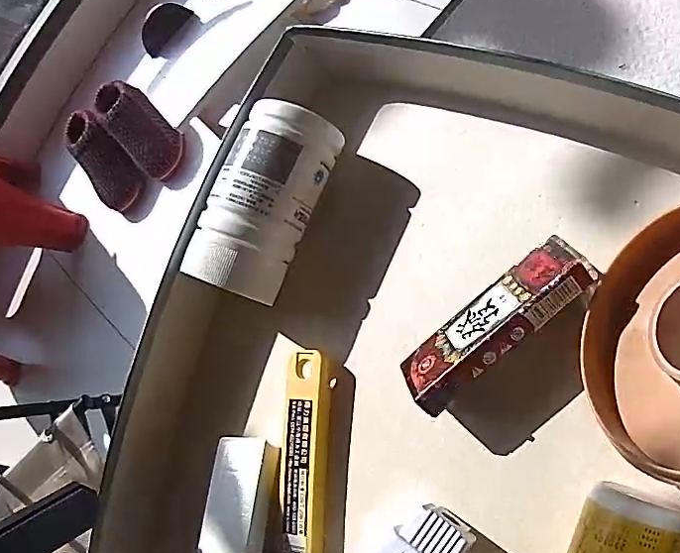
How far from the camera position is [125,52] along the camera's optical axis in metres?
1.31

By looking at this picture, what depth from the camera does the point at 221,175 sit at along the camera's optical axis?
0.22m

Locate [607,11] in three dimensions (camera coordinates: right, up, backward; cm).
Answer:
(9.8, 11.2, -21.6)

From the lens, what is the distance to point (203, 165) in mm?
1054

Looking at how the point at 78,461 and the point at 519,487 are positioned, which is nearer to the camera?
the point at 519,487

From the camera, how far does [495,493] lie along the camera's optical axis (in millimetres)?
183

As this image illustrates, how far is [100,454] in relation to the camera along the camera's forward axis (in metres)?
0.68

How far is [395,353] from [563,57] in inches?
5.14

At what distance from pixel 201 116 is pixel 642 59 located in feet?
2.47

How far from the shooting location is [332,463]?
21.1 cm

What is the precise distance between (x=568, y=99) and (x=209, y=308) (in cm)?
15.9

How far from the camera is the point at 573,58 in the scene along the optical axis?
21.6 cm

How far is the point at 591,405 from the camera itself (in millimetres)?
158

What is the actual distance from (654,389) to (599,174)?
0.08m

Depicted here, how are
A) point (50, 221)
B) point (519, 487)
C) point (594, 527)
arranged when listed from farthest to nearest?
point (50, 221) > point (519, 487) > point (594, 527)

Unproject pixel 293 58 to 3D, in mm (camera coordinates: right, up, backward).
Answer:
(-23, 89, -242)

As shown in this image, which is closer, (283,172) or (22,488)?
(283,172)

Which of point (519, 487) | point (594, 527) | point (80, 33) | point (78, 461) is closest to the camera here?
point (594, 527)

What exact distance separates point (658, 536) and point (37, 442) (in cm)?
77.6

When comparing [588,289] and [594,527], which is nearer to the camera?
[594,527]

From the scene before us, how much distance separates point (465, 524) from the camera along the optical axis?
0.18 meters

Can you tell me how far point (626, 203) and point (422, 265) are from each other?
7.4 centimetres

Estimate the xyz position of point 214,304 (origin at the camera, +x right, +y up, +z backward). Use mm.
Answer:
(-53, -10, -253)
